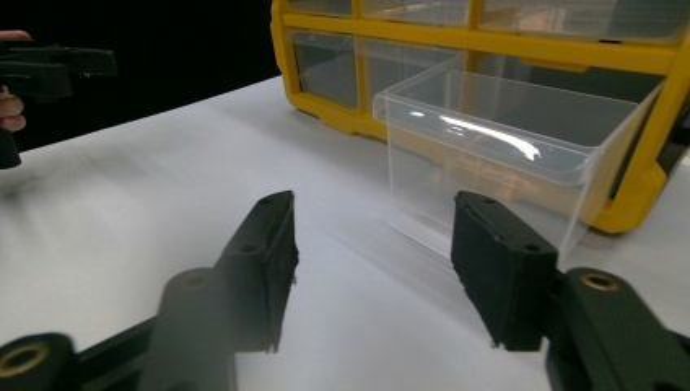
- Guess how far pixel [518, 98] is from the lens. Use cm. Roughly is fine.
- 25 centimetres
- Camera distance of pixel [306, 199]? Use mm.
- 307 millimetres
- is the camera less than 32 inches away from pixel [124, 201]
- yes
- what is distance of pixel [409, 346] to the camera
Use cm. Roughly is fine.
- 19 centimetres
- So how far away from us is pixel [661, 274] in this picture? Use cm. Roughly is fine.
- 21 centimetres
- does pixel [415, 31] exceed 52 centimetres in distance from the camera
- no
